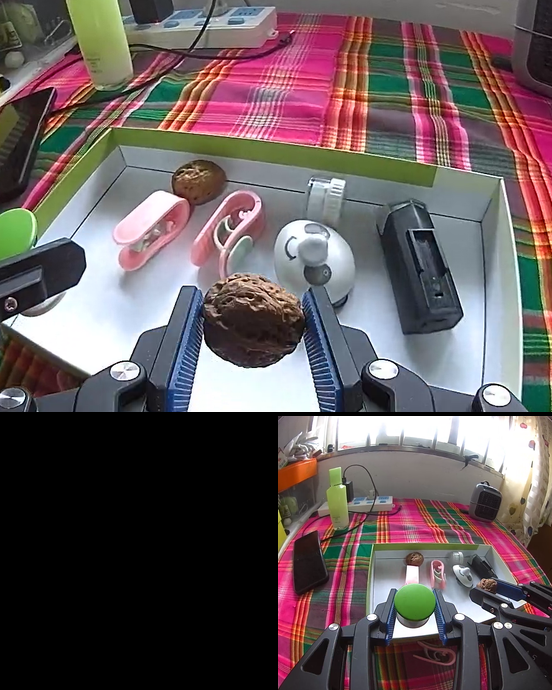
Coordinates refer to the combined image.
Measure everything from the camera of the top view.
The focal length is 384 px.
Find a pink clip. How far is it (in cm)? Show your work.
Location: (151, 230)
Edge pixels: (118, 254), (183, 199)
Span in pixels = sqrt((183 - 118)**2 + (254 - 199)**2) = 85 px
Actual span ~ 4.6 cm
Depth = focal length * actual span / span in pixels = 384 * 4.6 / 85 = 20.8 cm
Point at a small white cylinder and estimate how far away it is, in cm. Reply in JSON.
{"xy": [328, 194], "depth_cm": 18.4}
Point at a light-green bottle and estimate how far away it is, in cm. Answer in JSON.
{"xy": [99, 19], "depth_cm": 31.2}
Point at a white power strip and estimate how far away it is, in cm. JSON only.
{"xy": [207, 25], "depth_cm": 38.9}
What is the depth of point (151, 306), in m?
0.182
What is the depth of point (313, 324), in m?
0.099
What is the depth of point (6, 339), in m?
0.173
